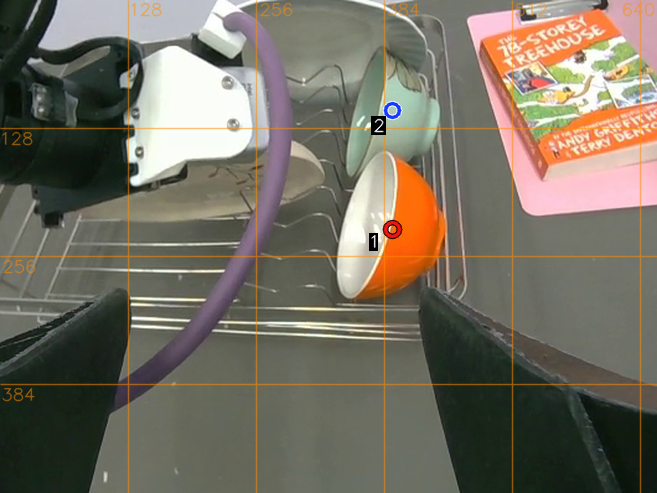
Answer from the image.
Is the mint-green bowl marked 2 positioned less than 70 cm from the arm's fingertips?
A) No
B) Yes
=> B
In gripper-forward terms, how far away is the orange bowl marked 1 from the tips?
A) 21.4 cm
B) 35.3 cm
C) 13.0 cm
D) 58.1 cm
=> C
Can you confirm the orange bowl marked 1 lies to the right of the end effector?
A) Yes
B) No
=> A
